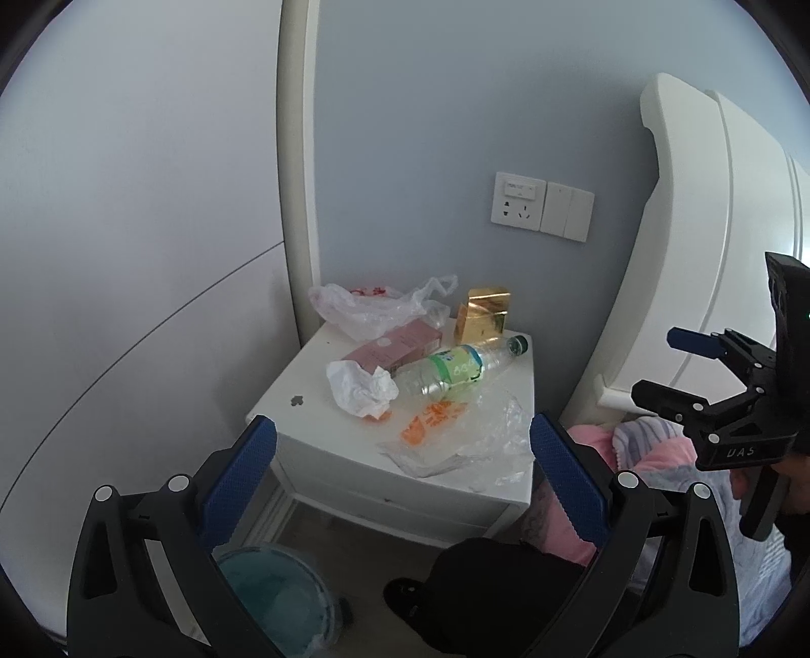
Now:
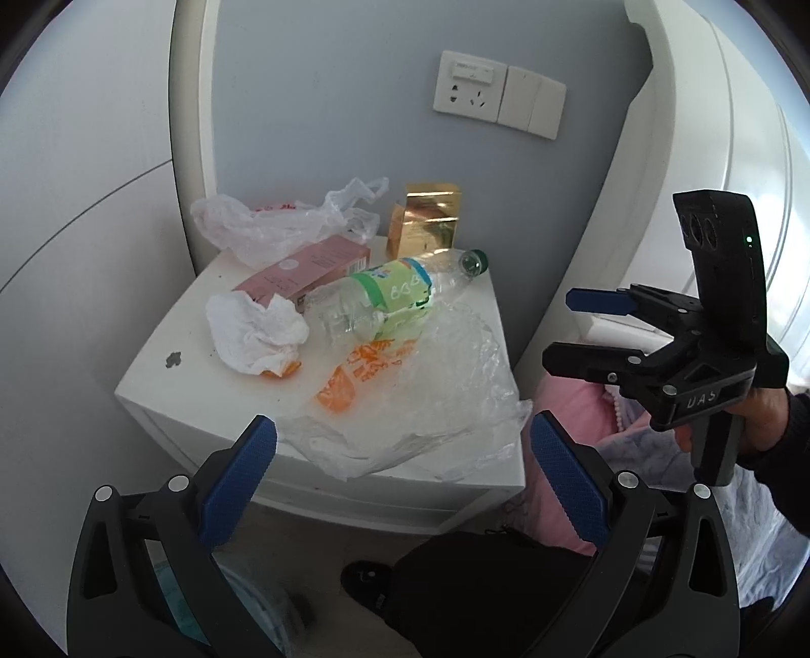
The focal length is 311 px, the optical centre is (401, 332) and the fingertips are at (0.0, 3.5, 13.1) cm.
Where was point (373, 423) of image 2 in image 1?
[435, 453]
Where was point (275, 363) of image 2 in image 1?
[374, 411]
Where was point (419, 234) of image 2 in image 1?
[478, 324]
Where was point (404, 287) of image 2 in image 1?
[463, 366]
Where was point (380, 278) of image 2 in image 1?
[448, 360]
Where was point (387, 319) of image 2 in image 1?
[450, 388]
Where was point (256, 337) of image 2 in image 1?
[362, 393]
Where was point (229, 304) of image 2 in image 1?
[344, 369]
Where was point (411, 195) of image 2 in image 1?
[472, 298]
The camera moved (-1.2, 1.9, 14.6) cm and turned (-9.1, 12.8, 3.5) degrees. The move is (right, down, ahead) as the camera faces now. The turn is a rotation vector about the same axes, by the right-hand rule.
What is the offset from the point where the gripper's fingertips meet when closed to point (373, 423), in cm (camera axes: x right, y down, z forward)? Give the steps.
In image 1: (435, 453)
Lens distortion: too large to triangulate
Depth: about 24.2 cm
Right of the camera: about -2.3 cm
Down from the camera: about 7.3 cm
From the fingertips = (right, down, depth) - fingertips = (-2.3, 7.3, 24.2) - (0.0, 3.5, 13.1) = (-2.3, 3.8, 11.1) cm
Between the fingers? no
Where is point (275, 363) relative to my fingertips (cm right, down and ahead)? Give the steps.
In image 1: (374, 411)
Lens distortion: too large to triangulate
Depth: about 25.1 cm
Right of the camera: about -10.9 cm
Down from the camera: about 2.6 cm
From the fingertips = (right, down, depth) - fingertips = (-10.9, 2.6, 25.1) - (0.0, 3.5, 13.1) = (-10.9, -0.9, 12.0) cm
Between the fingers? no
